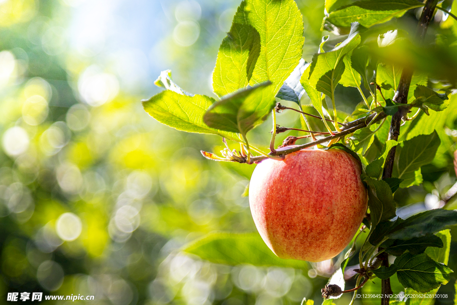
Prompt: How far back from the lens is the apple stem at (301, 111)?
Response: 10.9 inches.

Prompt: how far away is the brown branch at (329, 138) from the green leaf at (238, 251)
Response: 4.5 inches.

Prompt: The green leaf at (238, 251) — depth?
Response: 12.8 inches.

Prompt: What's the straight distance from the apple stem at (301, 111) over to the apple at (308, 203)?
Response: 2.3 inches.

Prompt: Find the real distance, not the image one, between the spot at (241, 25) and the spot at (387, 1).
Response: 3.6 inches.

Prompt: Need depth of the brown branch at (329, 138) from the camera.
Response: 10.5 inches.

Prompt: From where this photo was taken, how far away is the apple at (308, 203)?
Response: 10.3 inches.

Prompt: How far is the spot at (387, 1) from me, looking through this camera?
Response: 10.0 inches.

